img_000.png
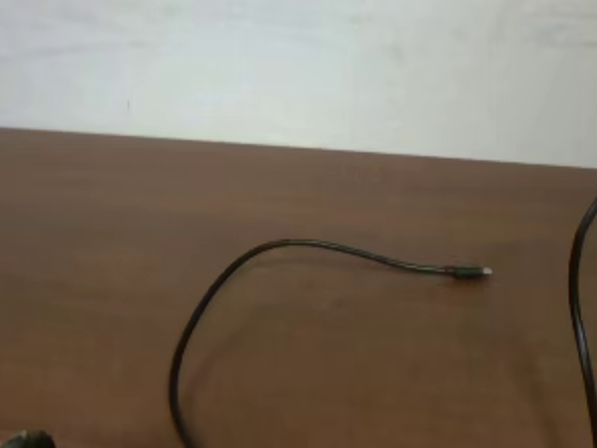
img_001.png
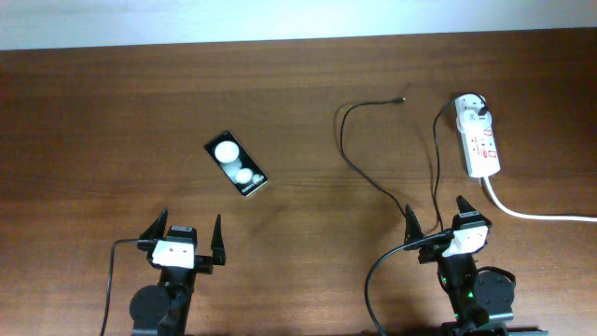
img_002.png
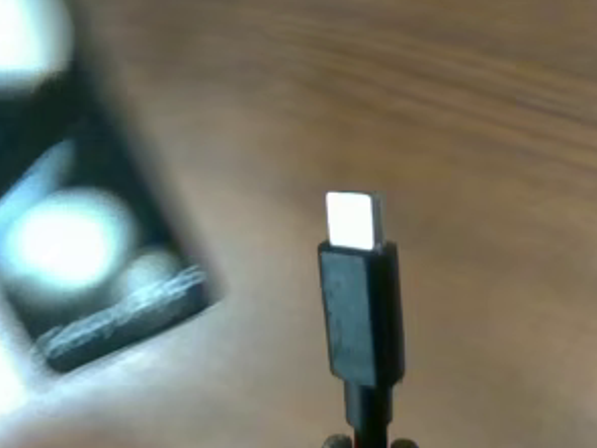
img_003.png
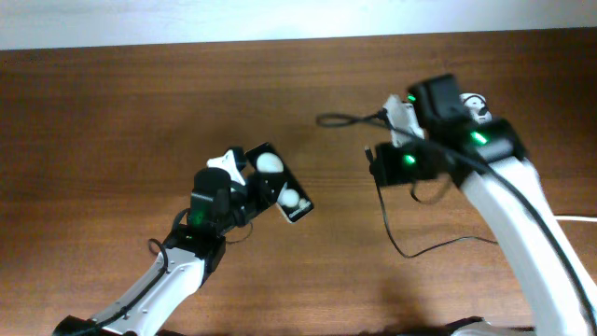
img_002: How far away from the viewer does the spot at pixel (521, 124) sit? roughly 0.29 m
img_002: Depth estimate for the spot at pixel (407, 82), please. roughly 0.31 m
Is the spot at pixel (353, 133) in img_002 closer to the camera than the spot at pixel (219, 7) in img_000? yes
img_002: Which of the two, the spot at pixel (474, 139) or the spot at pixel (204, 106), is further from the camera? the spot at pixel (204, 106)
